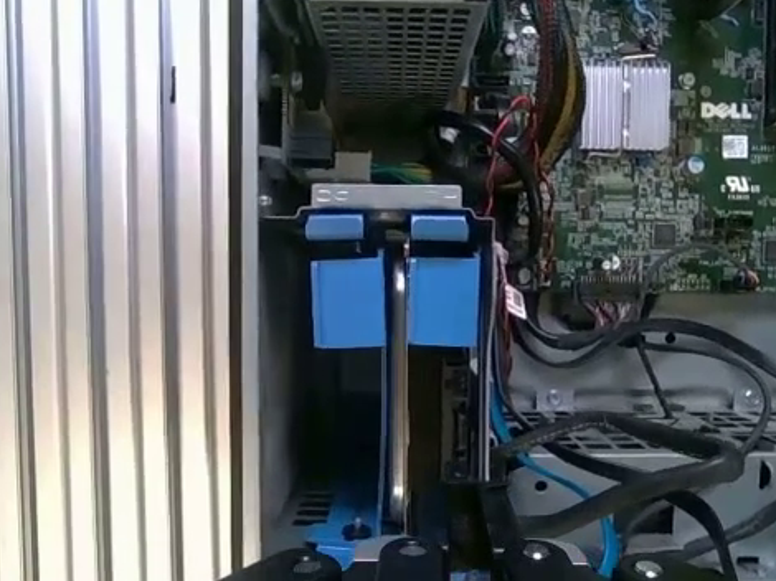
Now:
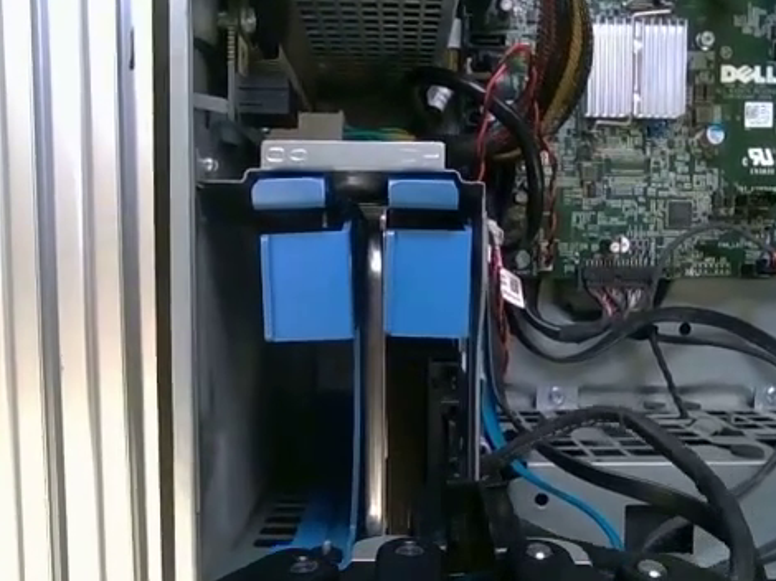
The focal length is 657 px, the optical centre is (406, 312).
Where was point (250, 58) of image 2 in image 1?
[296, 110]
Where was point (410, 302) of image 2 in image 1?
[429, 319]
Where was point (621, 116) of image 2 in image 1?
[612, 148]
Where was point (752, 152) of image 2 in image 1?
[729, 180]
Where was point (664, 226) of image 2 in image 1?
[651, 246]
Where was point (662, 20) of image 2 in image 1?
[648, 63]
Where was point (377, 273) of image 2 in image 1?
[401, 292]
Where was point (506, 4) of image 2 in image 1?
[509, 49]
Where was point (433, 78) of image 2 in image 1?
[447, 121]
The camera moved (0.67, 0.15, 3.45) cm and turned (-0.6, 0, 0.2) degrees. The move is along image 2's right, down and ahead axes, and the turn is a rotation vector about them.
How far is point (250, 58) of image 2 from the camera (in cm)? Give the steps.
Same point in image 1: (296, 110)
Lens distortion: small
Without the rotation = (296, 110) rotated by (0.6, 0, -0.2) degrees = (295, 103)
Disparity in x = 295 − 250 = 45 px
Pixels from centre = 295 − 406 = -111 px
Depth = (focal length × move right − pixels from centre × move ahead) ÷ disparity = (657 × 0.67 − (-111) × 3.45) ÷ 45 = (440.19 − (-382.95)) ÷ 45 = 823.14 ÷ 45 = 18.3 cm
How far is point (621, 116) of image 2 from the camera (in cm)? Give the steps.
Same point in image 1: (612, 148)
Lens distortion: small
Without the rotation = (612, 148) rotated by (0.6, 0, -0.2) degrees = (612, 140)
Disparity in y = 140 − 116 = 24 px
Pixels from centre = 140 − 312 = -172 px
Depth = (focal length × move down − pixels from centre × move ahead) ÷ disparity = (657 × 0.15 − (-172) × 3.45) ÷ 24 = (98.55 − (-593.4)) ÷ 24 = 691.95 ÷ 24 = 28.8 cm
